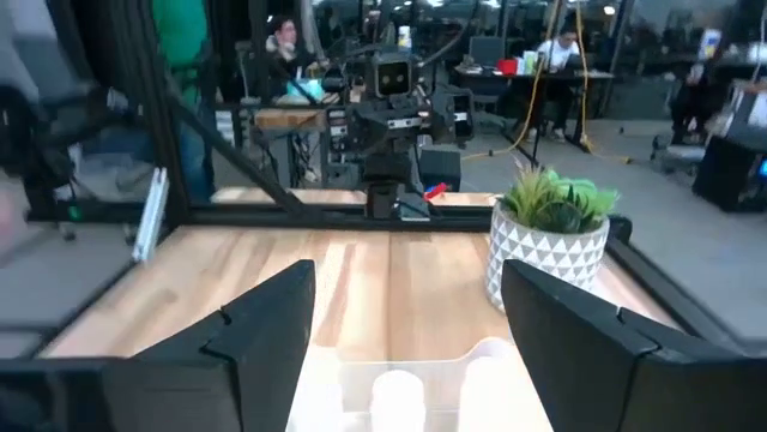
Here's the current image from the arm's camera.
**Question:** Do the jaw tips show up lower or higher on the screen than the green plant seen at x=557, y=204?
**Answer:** lower

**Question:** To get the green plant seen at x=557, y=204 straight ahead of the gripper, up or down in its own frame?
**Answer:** down

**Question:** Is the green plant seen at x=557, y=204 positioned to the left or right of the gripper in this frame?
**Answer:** right

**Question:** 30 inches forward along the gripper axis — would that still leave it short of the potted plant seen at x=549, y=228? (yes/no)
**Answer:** no

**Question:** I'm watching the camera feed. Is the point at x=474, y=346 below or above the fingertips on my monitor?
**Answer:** below

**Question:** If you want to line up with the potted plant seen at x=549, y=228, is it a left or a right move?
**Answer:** right

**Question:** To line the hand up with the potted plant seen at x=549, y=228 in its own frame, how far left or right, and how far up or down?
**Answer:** right 7.0 inches / down 4.4 inches

